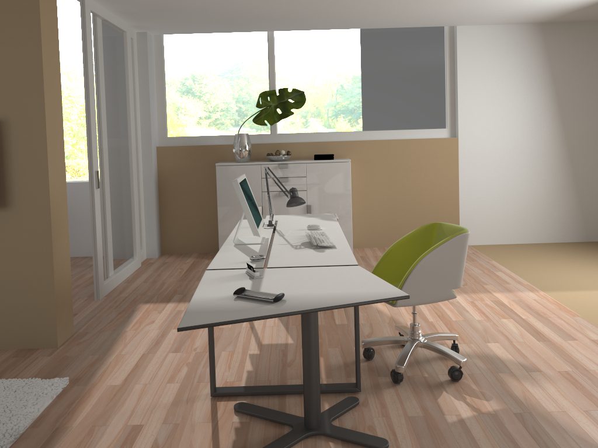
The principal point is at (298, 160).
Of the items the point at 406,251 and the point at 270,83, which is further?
the point at 270,83

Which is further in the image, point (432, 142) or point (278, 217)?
point (432, 142)

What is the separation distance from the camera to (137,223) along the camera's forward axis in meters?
5.58

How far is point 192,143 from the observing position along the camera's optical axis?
6.23 m

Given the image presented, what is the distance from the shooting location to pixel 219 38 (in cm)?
620

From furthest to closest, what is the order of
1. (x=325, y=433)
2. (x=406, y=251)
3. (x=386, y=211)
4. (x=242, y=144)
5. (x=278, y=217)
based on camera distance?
(x=386, y=211) → (x=242, y=144) → (x=278, y=217) → (x=406, y=251) → (x=325, y=433)

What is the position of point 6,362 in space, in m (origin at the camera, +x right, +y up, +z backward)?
(-1.86, -1.28, -3.26)

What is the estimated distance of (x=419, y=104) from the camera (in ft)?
20.5

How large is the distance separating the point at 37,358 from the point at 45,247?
704mm

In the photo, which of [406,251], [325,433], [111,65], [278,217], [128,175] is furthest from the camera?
[128,175]

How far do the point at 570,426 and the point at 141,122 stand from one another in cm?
500

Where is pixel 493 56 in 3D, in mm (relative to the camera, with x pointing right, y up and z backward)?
(2315, 1233, -6109)

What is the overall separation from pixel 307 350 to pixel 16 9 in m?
2.83

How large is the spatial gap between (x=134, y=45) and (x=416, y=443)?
4.96m

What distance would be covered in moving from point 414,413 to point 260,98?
4340mm

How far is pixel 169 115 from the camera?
20.5ft

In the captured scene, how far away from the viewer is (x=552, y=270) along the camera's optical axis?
16.4 feet

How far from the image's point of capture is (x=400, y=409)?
8.42ft

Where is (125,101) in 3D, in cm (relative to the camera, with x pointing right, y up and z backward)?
(-181, 61, -538)

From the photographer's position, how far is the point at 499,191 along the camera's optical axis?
6189mm

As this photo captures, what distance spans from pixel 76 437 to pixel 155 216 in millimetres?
3700

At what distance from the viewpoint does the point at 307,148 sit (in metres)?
6.15

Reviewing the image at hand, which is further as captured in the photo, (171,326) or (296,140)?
(296,140)
